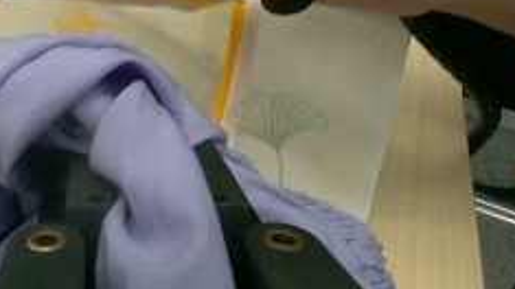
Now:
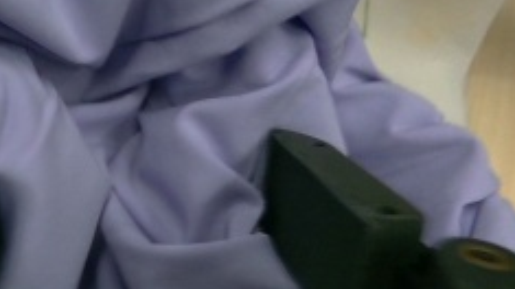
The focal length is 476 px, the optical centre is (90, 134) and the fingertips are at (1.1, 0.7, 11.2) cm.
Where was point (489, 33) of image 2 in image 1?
[379, 185]
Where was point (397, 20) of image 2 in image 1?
[307, 179]
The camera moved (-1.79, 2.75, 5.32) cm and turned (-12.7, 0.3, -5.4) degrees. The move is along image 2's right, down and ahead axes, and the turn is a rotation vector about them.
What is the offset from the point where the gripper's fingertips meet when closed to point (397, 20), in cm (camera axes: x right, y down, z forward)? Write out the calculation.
Same point in image 1: (307, 179)
Lens distortion: small
Without the rotation = (307, 179) rotated by (12.7, -0.3, 5.4) degrees = (304, 93)
Parallax in x = 304 - 397 = -93 px
Pixels from centre = 304 - 90 = 214 px
Depth = (focal length * move right - pixels from centre * move ahead) / parallax = (476 * (-1.79) - 214 * 5.32) / (-93) = (-852.04 - 1138.48) / (-93) = -1990.52 / (-93) = 21.4 cm
Right of the camera: about 14.0 cm
Down from the camera: about -5.2 cm
From the fingertips = (right, down, depth) - fingertips = (14.0, -5.2, 21.4) - (1.1, 0.7, 11.2) = (12.9, -5.9, 10.2) cm
Is that point where the fingertips would close? no
